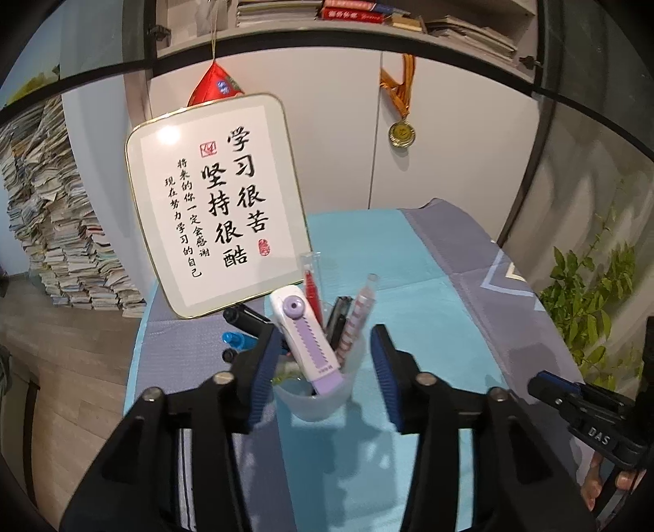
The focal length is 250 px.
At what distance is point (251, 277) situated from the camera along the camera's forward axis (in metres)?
0.294

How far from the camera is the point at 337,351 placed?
169 mm

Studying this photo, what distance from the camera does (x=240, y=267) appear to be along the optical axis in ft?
0.935

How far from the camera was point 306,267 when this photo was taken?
0.318 meters

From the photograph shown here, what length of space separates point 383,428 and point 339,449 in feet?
0.152

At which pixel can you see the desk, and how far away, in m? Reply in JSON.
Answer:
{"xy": [429, 262], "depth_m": 0.357}

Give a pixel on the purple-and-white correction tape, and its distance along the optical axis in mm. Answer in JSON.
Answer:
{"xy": [305, 340], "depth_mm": 161}

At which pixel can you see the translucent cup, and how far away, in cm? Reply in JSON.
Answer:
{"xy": [315, 400], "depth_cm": 14.4}

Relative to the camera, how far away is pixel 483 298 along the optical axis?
0.306 metres

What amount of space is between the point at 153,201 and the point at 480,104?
2.366 feet

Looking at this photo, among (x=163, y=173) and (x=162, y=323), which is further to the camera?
(x=162, y=323)

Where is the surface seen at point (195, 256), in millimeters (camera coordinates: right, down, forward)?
(-153, -12, 260)

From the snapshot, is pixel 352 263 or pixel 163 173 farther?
pixel 352 263

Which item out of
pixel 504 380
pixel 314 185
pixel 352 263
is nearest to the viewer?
pixel 504 380

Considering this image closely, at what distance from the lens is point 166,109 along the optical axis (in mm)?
391

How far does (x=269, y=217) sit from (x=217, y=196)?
2.63 inches

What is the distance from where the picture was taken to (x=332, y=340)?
172mm

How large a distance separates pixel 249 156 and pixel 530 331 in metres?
0.433

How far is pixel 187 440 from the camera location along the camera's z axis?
17.2cm

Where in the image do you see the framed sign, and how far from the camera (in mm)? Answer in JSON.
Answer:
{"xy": [213, 205], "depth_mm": 253}

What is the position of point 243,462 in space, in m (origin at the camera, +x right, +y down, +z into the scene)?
(-0.077, 0.177, 0.166)
